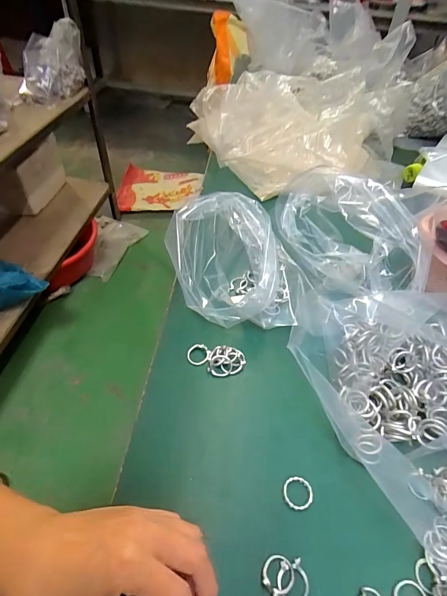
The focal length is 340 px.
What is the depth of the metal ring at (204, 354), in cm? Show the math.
Edges: (186, 355), (210, 355)
Actual size ≈ 2.5 cm
Size in the image = 210 - 186 = 24 px
Depth = focal length × actual size / size in the image = 340 × 2.5 / 24 = 35.4 cm
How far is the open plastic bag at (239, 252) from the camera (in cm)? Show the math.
Edges: (230, 192), (230, 327)
Actual size ≈ 15.6 cm
Size in the image = 327 - 192 = 135 px
Depth = focal length × actual size / size in the image = 340 × 15.6 / 135 = 39.3 cm
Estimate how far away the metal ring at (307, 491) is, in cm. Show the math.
Edges: (297, 476), (297, 511)
Actual size ≈ 2.9 cm
Size in the image = 511 - 476 = 35 px
Depth = focal length × actual size / size in the image = 340 × 2.9 / 35 = 28.2 cm
